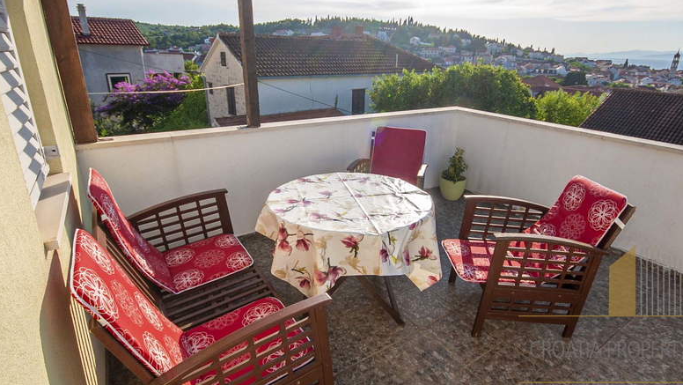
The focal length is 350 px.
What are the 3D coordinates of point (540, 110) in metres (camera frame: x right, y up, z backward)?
(8.57, 3.52, -14.19)

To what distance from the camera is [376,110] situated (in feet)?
41.0

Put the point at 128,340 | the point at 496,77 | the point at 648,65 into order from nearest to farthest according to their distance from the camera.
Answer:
the point at 128,340, the point at 496,77, the point at 648,65

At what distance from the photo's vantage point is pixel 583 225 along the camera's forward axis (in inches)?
85.2

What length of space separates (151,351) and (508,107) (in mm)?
12836

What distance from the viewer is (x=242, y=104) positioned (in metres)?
15.6

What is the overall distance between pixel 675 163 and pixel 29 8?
447 centimetres

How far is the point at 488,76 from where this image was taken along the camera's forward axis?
11.3m

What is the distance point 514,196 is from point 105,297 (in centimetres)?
387

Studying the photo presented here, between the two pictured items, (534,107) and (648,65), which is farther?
(648,65)

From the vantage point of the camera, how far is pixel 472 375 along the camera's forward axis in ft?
6.53

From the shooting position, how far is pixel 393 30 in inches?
1078

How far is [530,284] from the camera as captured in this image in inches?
85.4

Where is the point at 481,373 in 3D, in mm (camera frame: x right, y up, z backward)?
(822, -1048, -2000)

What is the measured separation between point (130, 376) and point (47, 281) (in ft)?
3.89

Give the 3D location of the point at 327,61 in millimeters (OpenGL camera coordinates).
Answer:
(-558, 5881, -15274)

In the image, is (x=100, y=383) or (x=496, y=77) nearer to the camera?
(x=100, y=383)

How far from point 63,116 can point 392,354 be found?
2.61 metres

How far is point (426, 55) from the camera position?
102 ft

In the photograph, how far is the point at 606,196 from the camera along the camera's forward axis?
6.84ft

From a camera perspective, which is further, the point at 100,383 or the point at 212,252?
the point at 212,252

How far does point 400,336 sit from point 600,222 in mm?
1444

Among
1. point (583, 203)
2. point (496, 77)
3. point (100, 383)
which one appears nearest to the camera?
point (100, 383)
